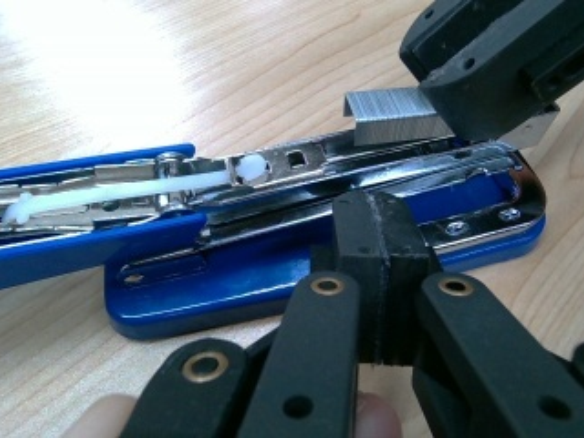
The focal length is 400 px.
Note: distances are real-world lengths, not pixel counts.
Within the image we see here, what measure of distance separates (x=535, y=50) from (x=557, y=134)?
0.316 feet

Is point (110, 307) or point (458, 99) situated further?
point (110, 307)

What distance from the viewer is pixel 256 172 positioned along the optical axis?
0.100 m

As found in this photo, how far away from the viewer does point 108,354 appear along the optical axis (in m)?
0.108

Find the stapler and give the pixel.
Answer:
(323, 219)

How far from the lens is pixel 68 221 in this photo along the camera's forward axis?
0.094 m

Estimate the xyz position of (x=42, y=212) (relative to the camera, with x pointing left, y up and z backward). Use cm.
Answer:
(5.6, 0.1, -9.4)

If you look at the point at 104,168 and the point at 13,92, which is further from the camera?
the point at 13,92

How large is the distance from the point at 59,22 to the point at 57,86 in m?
0.049

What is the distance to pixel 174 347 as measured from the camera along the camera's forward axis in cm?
10.9

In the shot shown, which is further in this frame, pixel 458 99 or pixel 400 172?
pixel 400 172

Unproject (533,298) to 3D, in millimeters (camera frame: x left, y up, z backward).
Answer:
(-73, -24, -113)

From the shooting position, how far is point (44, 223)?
0.305 ft

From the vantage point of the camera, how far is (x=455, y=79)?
81 mm

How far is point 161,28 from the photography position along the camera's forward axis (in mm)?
195

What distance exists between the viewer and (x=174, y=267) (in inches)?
4.22

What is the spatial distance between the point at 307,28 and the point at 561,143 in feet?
0.418

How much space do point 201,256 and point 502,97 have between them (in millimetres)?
83
